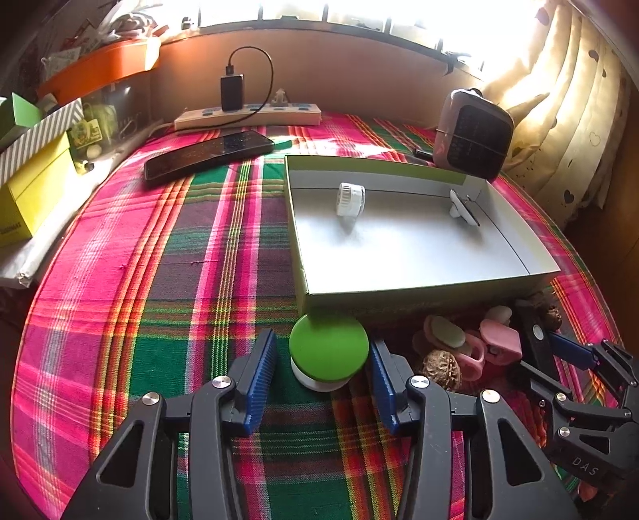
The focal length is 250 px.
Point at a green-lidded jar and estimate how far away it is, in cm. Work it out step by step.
Position in the image: (328, 352)
Edge pixels: (290, 353), (368, 353)
Size in pixels = 368 - 290 = 78 px
True size ≈ 3.2 cm
Depth = focal length * true size / size in pixels = 250 * 3.2 / 78 = 10.3 cm
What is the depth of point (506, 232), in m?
0.219
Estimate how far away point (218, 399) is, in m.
0.068
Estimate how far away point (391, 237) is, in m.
0.192
